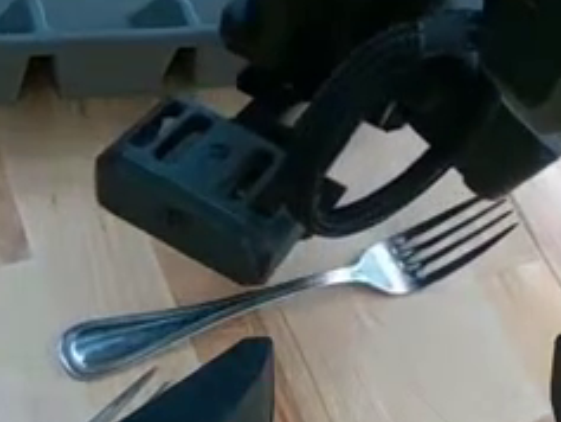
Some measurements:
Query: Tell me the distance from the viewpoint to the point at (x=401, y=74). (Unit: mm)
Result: 230 mm.
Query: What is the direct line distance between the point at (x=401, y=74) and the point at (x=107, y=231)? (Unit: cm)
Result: 13.8 cm.
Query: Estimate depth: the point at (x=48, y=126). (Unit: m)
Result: 0.329 m.
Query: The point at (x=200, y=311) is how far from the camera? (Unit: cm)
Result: 29.5 cm.
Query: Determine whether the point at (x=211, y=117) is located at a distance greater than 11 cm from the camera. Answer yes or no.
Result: Yes.
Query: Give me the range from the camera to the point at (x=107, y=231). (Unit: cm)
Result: 30.7 cm.
